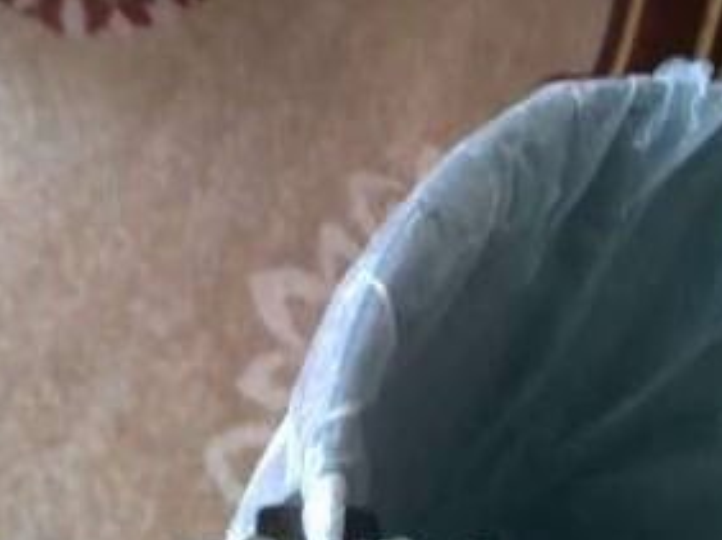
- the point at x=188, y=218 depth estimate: 58.7cm
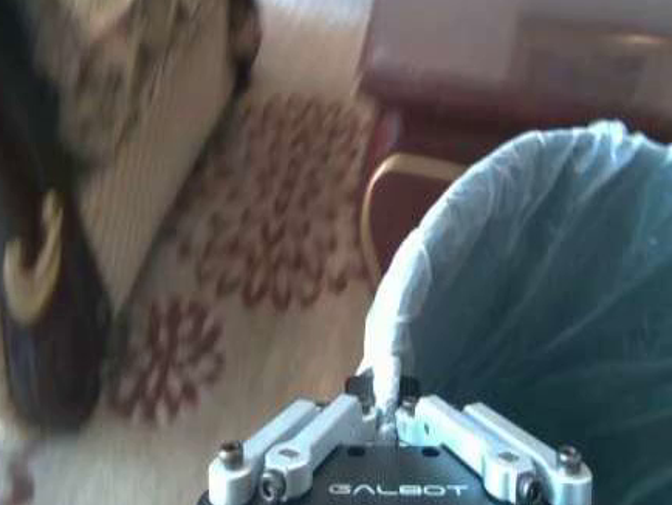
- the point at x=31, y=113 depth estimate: 51.0cm
